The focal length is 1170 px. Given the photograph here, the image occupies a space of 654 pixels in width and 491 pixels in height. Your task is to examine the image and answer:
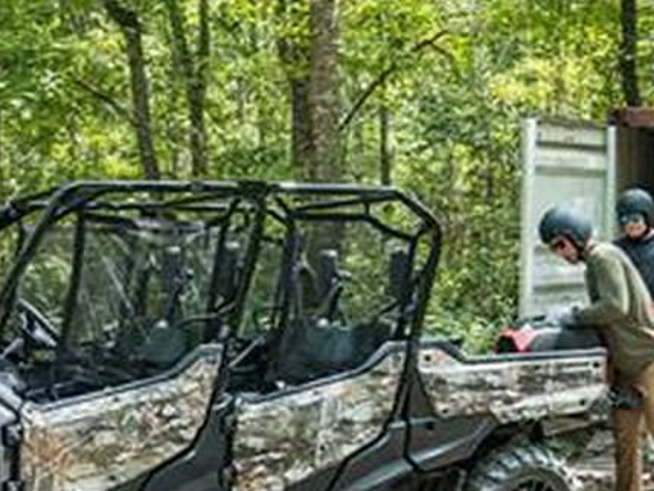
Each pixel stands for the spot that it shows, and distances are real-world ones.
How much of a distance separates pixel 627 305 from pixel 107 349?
96.4 inches

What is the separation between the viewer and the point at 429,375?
5.14 metres

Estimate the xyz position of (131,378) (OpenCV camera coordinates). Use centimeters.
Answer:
(-81, 56, 488)

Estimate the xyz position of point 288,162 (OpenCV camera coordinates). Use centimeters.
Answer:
(-42, -92, 1322)

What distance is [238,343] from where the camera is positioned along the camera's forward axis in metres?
5.18

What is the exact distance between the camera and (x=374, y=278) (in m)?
5.51

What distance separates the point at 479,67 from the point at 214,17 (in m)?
3.73

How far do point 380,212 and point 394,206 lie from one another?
0.54 ft

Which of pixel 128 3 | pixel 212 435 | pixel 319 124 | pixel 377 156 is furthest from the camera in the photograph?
pixel 377 156

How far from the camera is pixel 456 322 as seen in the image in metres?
9.76

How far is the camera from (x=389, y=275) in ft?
17.9

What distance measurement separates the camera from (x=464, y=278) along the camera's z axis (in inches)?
489

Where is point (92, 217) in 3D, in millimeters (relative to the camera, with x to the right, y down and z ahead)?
(-1006, -118, 5070)

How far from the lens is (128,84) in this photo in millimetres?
13110

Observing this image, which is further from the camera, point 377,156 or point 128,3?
point 377,156

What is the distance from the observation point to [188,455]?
467 cm

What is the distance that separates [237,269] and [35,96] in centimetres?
545

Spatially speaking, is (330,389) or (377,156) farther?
(377,156)

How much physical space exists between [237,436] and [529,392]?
1457mm

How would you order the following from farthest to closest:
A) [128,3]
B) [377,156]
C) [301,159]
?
[377,156] > [128,3] > [301,159]

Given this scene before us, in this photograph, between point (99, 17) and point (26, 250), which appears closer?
point (26, 250)

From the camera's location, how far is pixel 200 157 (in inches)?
508

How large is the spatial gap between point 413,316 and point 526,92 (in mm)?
10354
